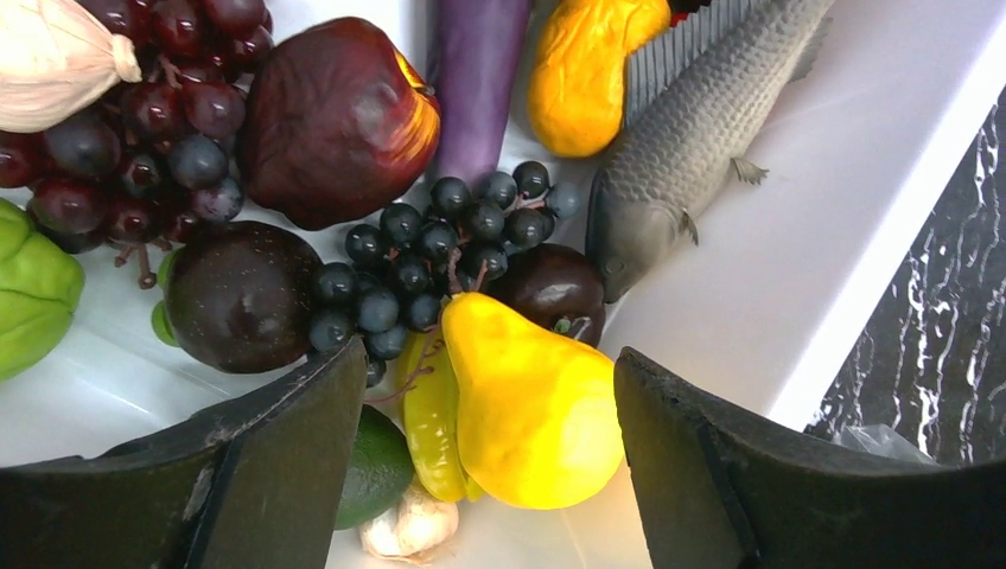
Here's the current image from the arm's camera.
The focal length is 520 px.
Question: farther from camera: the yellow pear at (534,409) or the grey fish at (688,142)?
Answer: grey fish

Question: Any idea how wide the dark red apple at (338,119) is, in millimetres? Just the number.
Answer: 82

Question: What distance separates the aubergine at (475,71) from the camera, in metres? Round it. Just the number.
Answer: 0.23

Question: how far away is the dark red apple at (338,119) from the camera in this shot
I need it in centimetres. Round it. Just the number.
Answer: 19

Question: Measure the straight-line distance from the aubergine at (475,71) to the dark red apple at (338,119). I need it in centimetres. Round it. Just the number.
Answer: 8

